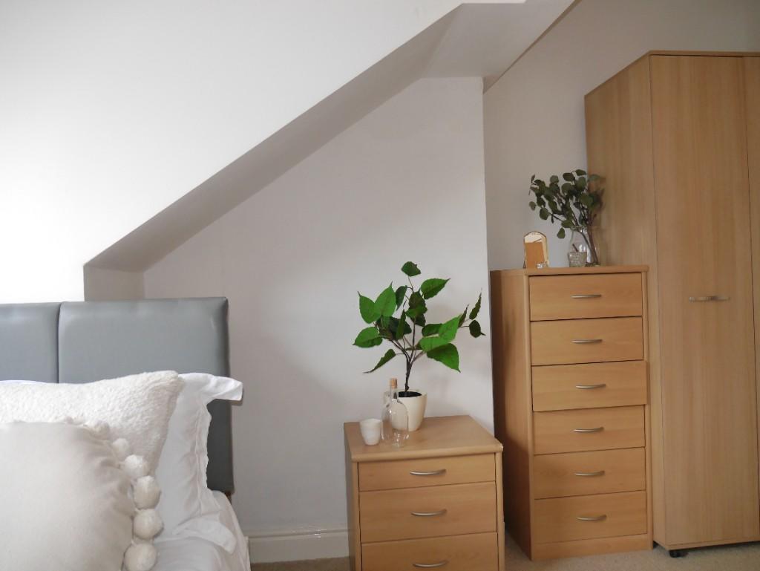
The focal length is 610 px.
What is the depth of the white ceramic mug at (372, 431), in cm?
208.6
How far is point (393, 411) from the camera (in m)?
2.030
